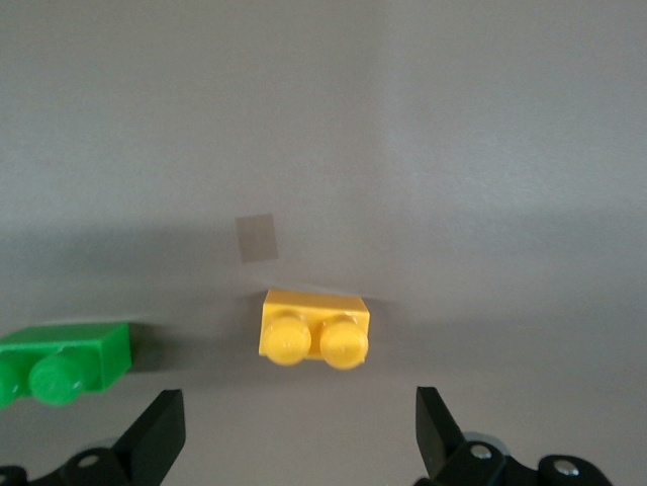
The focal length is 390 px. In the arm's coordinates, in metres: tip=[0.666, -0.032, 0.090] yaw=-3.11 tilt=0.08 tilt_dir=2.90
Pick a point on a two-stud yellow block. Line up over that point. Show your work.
Two-stud yellow block: at (304, 326)
Where the gripper would land: (301, 352)
Gap right in the image ≈ 0.002 m
Gap up in the image ≈ 0.012 m
Image right, in the arm's axes = (cos(yaw), sin(yaw)) = (cos(-3.11), sin(-3.11)) = (-1.000, -0.032)
Image up, in the arm's axes = (-sin(yaw), cos(yaw)) = (0.032, -1.000)
Move = gap right * image right + gap up * image up = 0.002 * (-1.000, -0.032) + 0.012 * (0.032, -1.000) = (-0.002, -0.012) m
New position = tip + move = (0.666, -0.032) + (-0.002, -0.012) = (0.664, -0.044) m
Length of the move = sqrt((-0.002)^2 + (-0.012)^2) = 0.012 m
Lined up to begin with (within 0.02 m)? 0.012 < 0.02, so yes
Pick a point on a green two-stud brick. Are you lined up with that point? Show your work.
Green two-stud brick: at (55, 363)
Where the gripper would land: (301, 352)
Gap right in the image ≈ -0.127 m
Gap up in the image ≈ 0.001 m
Image right, in the arm's axes = (cos(yaw), sin(yaw)) = (cos(-3.11), sin(-3.11)) = (-1.000, -0.032)
Image up, in the arm's axes = (-sin(yaw), cos(yaw)) = (0.032, -1.000)
Move = gap right * image right + gap up * image up = -0.127 * (-1.000, -0.032) + 0.001 * (0.032, -1.000) = (0.127, 0.003) m
New position = tip + move = (0.666, -0.032) + (0.127, 0.003) = (0.793, -0.029) m
Length of the move = sqrt(0.127^2 + 0.003^2) = 0.127 m
Lined up (within 0.02 m)? 0.127 >= 0.02, so no
